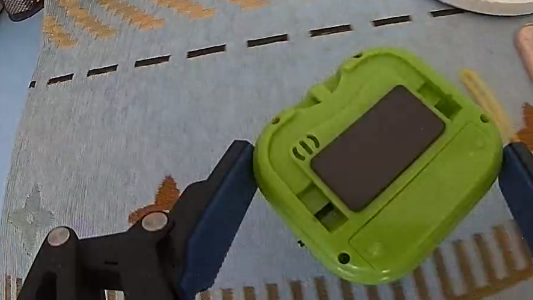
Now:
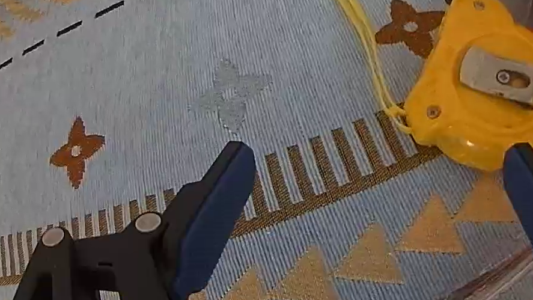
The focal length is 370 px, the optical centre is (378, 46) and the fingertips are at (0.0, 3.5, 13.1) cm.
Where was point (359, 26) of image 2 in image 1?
[501, 131]
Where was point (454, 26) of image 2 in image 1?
out of view
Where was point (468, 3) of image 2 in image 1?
out of view
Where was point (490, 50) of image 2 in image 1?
out of view
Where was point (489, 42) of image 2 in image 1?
out of view
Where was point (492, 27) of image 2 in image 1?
out of view
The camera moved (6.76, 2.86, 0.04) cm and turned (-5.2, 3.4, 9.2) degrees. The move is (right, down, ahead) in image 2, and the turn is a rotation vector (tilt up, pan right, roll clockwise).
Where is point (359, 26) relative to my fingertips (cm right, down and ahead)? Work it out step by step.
In image 1: (501, 131)
Lens distortion: small
Without the rotation = (501, 131) rotated by (5.2, -3.4, -9.2) degrees = (485, 77)
Parallax in x = 485 − 359 = 126 px
Pixels from centre = 485 − 378 = 107 px
Depth = (focal length × move right − pixels from centre × move ahead) ÷ parallax = (370 × 6.76 − 107 × 0.04) ÷ 126 = (2501.2 − 4.28) ÷ 126 = 2496.92 ÷ 126 = 19.8 cm
Right of the camera = (x − centre x) × depth ÷ focal length = (359 − 378) × 19.8 ÷ 370 = -1.0 cm
Down from the camera = (y − centre y) × depth ÷ focal length = (26 − 46) × 19.8 ÷ 370 = -1.1 cm
From the fingertips = (right, down, depth) − fingertips = (-1.0, -1.1, 19.8) − (0.0, 3.5, 13.1) = (-1.0, -4.6, 6.7) cm
Between the fingers? no
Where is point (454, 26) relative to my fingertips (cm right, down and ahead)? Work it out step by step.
In image 1: out of view, so can't triangulate
Estimated depth ≈ 15.4 cm
Right of the camera = (x − centre x) × depth ÷ focal length = (454 − 378) × 15.4 ÷ 370 = 3.2 cm
Down from the camera = (y − centre y) × depth ÷ focal length = (26 − 46) × 15.4 ÷ 370 = -0.8 cm
From the fingertips = (right, down, depth) − fingertips = (3.2, -0.8, 15.4) − (0.0, 3.5, 13.1) = (3.2, -4.3, 2.3) cm
Between the fingers? no
